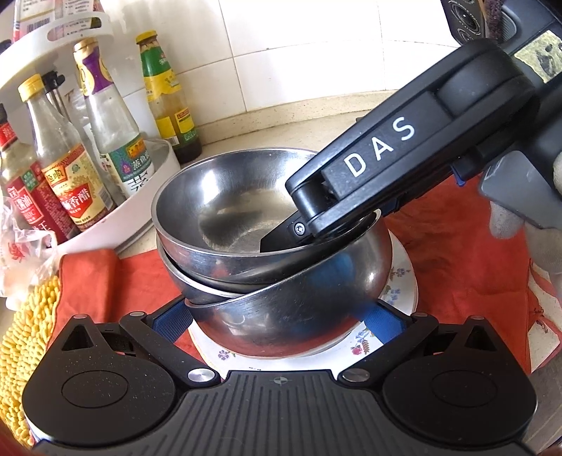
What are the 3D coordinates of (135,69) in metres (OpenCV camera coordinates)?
(-0.319, -0.369, 0.426)

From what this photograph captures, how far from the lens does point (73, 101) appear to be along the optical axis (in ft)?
0.863

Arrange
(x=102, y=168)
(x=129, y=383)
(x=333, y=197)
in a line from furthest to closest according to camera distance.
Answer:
(x=102, y=168) > (x=333, y=197) > (x=129, y=383)

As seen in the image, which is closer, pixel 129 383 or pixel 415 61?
pixel 129 383

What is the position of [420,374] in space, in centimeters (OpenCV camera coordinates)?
(3.7, 3.6, 5.5)

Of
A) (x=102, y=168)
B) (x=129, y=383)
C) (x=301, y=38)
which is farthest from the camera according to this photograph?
(x=301, y=38)

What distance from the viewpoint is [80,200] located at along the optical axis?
0.849 ft

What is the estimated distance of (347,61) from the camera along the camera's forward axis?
0.491 meters

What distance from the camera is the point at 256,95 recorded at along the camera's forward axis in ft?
1.725

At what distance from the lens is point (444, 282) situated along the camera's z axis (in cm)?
19.2

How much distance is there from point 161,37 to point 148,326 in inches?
23.11

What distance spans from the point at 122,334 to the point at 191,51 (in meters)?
0.570

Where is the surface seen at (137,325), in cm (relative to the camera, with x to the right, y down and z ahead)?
(-5.3, 3.3, 8.3)

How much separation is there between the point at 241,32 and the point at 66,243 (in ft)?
1.662

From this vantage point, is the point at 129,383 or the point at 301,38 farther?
the point at 301,38

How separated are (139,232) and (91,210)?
82 millimetres

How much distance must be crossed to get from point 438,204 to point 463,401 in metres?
0.273

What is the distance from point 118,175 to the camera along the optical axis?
0.330 metres

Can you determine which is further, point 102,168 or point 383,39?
point 383,39

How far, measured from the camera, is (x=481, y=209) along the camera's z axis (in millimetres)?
239

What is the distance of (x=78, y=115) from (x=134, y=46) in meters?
0.273

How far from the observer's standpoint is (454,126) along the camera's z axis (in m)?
0.051

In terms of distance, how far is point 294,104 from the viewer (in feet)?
1.767
